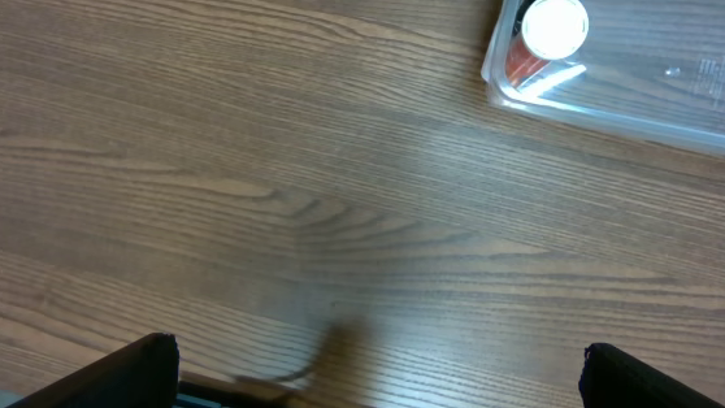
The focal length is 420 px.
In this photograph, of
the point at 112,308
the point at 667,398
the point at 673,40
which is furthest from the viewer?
the point at 112,308

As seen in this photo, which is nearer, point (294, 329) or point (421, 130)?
point (421, 130)

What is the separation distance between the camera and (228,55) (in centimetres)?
38.4

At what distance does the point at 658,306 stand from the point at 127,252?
1.616 ft

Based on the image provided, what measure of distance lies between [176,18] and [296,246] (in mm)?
233

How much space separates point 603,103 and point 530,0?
127 millimetres

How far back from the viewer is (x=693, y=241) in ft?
1.156

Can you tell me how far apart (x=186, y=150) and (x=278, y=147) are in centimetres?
8.7

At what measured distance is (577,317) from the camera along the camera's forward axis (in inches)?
14.54

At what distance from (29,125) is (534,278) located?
1.623ft

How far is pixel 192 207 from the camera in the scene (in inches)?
15.77

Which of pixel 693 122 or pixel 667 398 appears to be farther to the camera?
pixel 693 122

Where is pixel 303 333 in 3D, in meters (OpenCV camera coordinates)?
(-0.055, 0.122, 0.400)

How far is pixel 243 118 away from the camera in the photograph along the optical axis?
388 mm

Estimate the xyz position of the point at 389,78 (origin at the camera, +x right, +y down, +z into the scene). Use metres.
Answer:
(0.024, -0.110, 0.370)

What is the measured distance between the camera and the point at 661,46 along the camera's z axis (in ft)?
1.120

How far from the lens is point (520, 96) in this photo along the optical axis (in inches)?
13.84

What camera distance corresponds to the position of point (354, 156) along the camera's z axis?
380 millimetres

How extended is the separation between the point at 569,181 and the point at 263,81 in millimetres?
285

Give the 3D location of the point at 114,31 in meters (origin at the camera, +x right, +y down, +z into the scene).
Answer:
(-0.227, -0.158, 0.395)

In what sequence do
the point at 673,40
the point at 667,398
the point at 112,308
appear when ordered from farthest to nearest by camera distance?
the point at 112,308
the point at 673,40
the point at 667,398

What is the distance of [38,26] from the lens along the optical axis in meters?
0.403

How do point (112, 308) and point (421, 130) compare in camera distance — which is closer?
point (421, 130)
